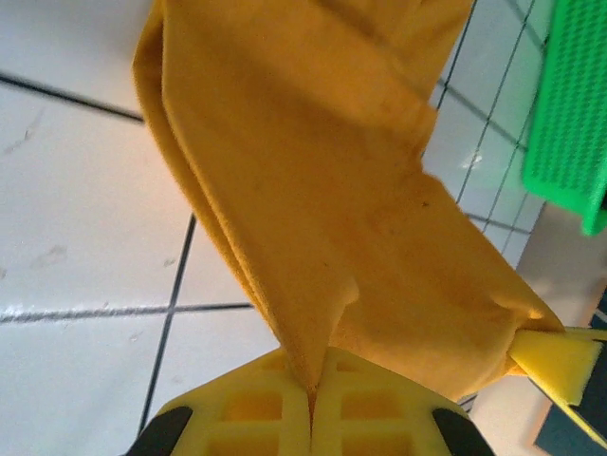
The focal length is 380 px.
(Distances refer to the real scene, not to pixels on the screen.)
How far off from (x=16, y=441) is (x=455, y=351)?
22.1 cm

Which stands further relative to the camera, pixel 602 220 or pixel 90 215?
pixel 602 220

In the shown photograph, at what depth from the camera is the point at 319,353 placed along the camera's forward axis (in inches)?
3.29

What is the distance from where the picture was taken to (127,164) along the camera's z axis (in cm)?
17.6

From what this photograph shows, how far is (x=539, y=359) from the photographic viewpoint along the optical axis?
0.630ft

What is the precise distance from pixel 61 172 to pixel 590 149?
491 millimetres

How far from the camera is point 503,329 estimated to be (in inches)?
7.87

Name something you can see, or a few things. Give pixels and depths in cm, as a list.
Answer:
- basket (569, 114): 41.5 cm
- cloth (313, 190): 21.9 cm

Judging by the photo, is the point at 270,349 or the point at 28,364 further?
the point at 270,349

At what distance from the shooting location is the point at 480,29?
0.327m

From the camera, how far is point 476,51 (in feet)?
1.097

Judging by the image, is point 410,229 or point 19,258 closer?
point 19,258

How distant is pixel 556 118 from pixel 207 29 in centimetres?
42.7

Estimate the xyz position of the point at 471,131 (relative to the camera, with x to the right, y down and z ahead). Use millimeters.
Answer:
(171, -99, 375)

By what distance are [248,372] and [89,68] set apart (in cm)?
14.5

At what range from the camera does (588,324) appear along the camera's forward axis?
617 millimetres

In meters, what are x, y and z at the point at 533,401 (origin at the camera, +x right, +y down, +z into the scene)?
(0.418, 0.308, 0.670)

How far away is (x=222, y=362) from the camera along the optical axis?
0.844ft
